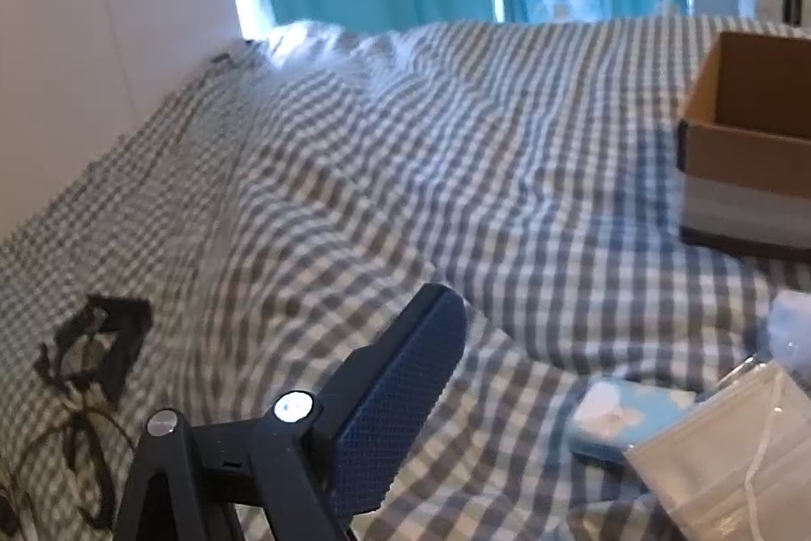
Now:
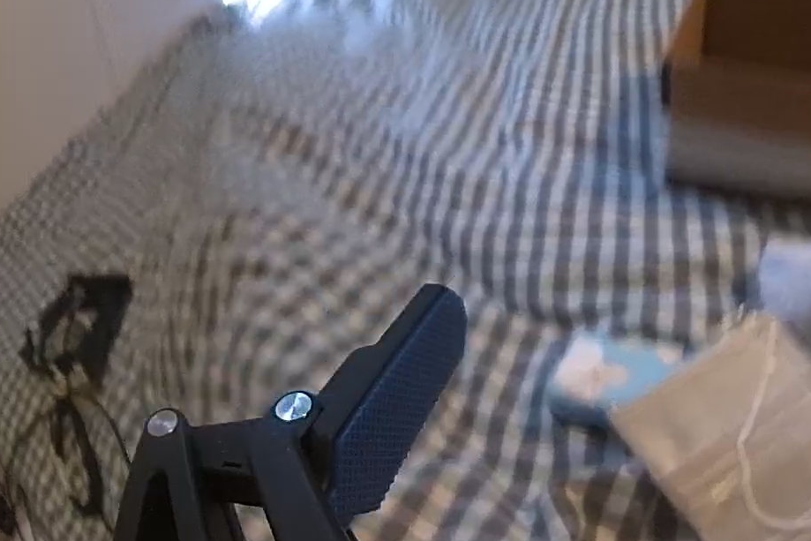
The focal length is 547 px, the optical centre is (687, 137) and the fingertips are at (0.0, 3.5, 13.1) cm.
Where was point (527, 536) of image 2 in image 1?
out of view
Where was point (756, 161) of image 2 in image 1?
[766, 217]
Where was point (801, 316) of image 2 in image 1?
[807, 366]
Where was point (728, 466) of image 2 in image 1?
[736, 502]
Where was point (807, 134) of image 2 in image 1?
out of view
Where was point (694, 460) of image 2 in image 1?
[704, 496]
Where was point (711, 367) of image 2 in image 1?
[721, 411]
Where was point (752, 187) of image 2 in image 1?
[762, 242]
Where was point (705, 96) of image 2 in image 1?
[718, 153]
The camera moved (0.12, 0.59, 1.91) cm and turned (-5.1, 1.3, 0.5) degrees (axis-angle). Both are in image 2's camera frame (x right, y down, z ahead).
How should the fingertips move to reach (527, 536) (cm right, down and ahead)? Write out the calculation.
In image 1: out of view, so can't triangulate
Depth by eye ≈ 16.7 cm
Right of the camera ≈ -6.4 cm
Down from the camera ≈ 15.8 cm
From the fingertips = (right, down, depth) − fingertips = (-6.4, 15.8, 16.7) − (0.0, 3.5, 13.1) = (-6.4, 12.3, 3.6) cm
Would closing now pinch that exact spot? no
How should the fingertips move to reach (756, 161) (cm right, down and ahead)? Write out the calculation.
In image 1: (766, 217)
Lens distortion: small
Corrected for the turn = (766, 217) rotated by (5.1, -1.3, -0.5) degrees = (753, 167)
Parallax in y = 167 − 161 = 6 px, too small to triangulate
Depth by eye ≈ 36.5 cm
Right of the camera = (x − centre x) × depth / focal length = (756 − 687) × 36.5 / 547 = 4.6 cm
Down from the camera = (y − centre y) × depth / focal length = (161 − 137) × 36.5 / 547 = 1.6 cm
From the fingertips = (right, down, depth) − fingertips = (4.6, 1.6, 36.5) − (0.0, 3.5, 13.1) = (4.6, -1.9, 23.4) cm
Would closing now pinch that exact spot? no
